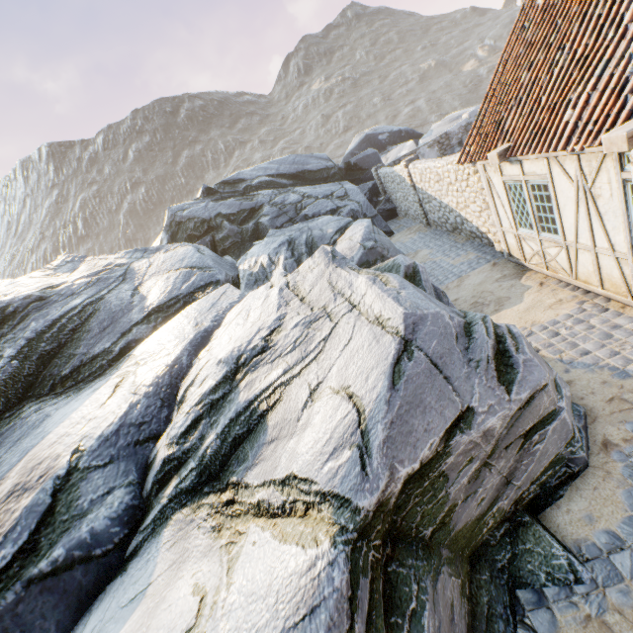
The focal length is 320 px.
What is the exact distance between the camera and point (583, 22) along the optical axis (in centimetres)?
570

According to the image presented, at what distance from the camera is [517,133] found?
21.8 feet

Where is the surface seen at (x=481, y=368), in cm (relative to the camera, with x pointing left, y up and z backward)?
(-164, -52, -315)

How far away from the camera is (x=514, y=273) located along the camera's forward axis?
8.44m

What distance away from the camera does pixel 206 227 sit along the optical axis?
1812 cm

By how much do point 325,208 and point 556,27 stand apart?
11412mm

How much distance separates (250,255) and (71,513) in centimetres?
1088

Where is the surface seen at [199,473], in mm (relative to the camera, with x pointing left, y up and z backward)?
(1517, -2030, -4098)

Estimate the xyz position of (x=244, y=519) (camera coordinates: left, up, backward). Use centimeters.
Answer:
(75, -214, -333)

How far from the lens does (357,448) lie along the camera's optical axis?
9.03ft

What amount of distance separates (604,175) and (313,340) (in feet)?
17.4

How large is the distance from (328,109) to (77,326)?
80202 mm

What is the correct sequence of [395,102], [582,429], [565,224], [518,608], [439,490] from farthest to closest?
[395,102]
[565,224]
[582,429]
[518,608]
[439,490]

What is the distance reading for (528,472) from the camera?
3486 mm

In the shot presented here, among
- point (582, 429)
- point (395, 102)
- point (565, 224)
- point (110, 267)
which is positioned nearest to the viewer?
point (582, 429)

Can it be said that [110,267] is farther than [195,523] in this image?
Yes

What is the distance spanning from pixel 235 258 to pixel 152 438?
46.1 ft

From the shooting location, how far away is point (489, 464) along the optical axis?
316 cm

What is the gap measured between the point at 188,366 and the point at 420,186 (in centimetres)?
1228

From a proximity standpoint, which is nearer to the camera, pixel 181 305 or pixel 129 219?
pixel 181 305

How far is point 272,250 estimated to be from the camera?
12.9 m

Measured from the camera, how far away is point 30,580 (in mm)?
3600

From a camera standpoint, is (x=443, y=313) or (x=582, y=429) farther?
(x=582, y=429)
